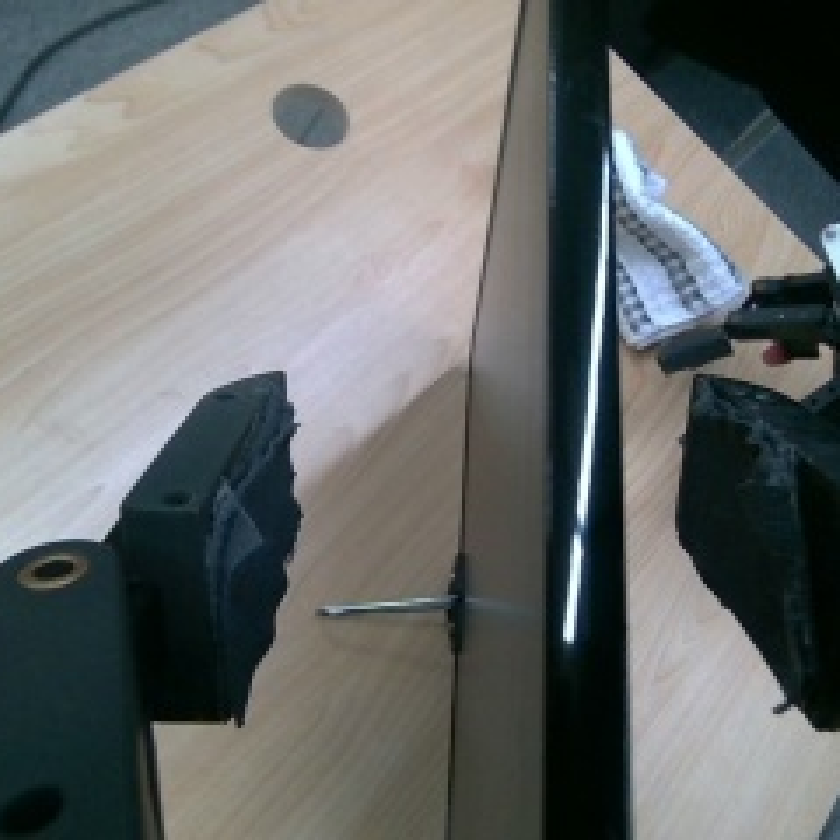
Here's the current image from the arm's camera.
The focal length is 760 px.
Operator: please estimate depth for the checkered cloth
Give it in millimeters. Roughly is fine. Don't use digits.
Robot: Four hundred eighty millimetres.
